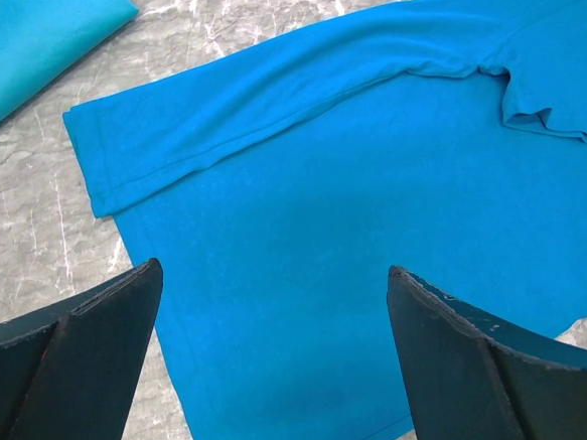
In terms of distance to the camera, between pixel column 479, row 275 and pixel column 561, row 56 the larger belongs to pixel column 561, row 56.
From the lens, pixel column 491, row 402 is about 7.2 centimetres away.
The camera depth at pixel column 267, row 248 is 32.0 centimetres.
Of pixel column 156, row 205 and pixel column 441, row 396, the one farther from the camera is pixel column 156, row 205.
From where the picture was taken, pixel column 405, row 406 is about 29.7 centimetres away.
A straight line from pixel column 561, row 56 to pixel column 479, row 275 would be 23.9 centimetres long.
